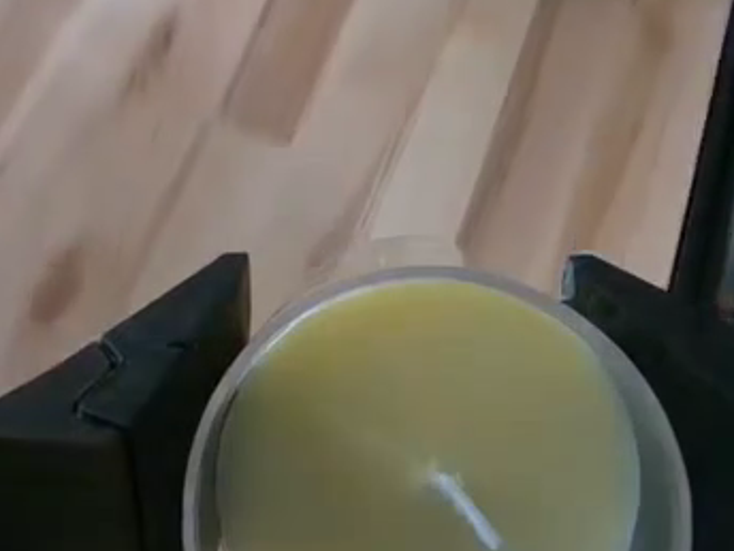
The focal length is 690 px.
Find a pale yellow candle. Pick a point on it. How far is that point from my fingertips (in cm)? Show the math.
Where the fingertips would meet: pixel (405, 299), depth ≈ 11.0 cm
Pale yellow candle: pixel (429, 441), depth ≈ 7.0 cm
Forward = object depth − fingertip depth = 7.0 − 11.0 = -4.0 cm
Right of the fingertips ≈ -0.1 cm
Down from the fingertips ≈ 0.8 cm
Straight-line distance = √(forward² + right² + down²) = √((-4.0)² + (-0.1)² + 0.8²) = 4.1 cm
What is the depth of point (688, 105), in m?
0.34
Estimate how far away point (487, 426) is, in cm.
7.0
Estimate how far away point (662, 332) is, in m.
0.08
